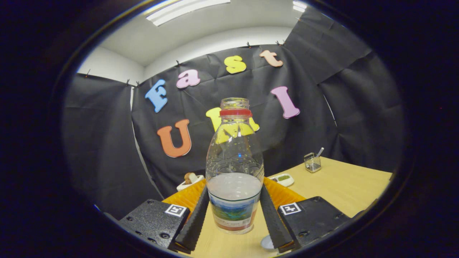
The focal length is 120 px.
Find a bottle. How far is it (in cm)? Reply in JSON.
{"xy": [235, 168], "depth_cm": 9.4}
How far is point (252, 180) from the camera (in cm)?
9.6
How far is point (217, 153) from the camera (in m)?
0.100
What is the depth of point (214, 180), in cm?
9.7
